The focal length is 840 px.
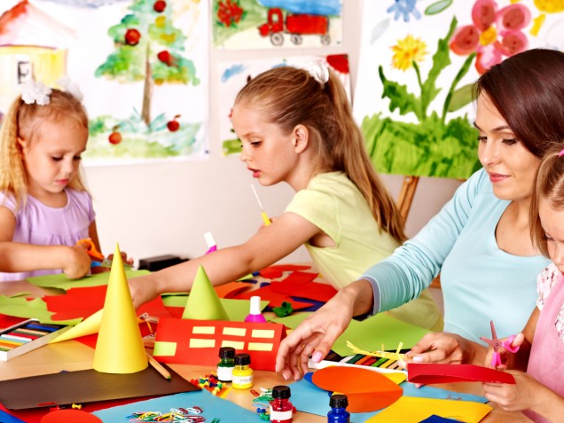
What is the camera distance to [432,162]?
3.10 m

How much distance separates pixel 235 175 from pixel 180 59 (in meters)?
0.54

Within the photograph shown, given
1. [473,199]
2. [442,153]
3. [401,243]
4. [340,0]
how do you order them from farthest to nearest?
[340,0] > [442,153] > [401,243] > [473,199]

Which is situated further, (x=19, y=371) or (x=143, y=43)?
(x=143, y=43)

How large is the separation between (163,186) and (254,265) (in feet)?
5.72

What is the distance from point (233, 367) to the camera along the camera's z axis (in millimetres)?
1291

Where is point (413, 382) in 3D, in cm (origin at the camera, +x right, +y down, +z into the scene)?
(20, 25, 124)

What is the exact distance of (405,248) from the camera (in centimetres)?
176

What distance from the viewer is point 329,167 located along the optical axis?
81.3 inches

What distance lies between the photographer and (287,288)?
1878 mm

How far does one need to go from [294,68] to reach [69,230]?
79 cm

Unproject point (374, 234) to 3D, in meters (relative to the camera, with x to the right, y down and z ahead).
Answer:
(0.22, 0.06, 2.00)

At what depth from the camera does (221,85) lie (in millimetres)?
3517

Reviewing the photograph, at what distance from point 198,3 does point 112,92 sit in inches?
20.1

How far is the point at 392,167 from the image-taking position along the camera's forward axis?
3.21 meters

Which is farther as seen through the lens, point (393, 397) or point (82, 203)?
point (82, 203)

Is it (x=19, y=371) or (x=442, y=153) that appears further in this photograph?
(x=442, y=153)

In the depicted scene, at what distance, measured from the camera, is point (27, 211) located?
2.28 m

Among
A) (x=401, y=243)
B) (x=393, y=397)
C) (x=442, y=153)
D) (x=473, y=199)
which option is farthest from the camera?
(x=442, y=153)

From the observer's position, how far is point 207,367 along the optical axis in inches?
54.1

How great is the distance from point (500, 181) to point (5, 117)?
4.57 ft

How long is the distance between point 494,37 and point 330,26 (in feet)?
3.06

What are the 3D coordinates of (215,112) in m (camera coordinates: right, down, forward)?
(-0.28, -0.42, 3.53)
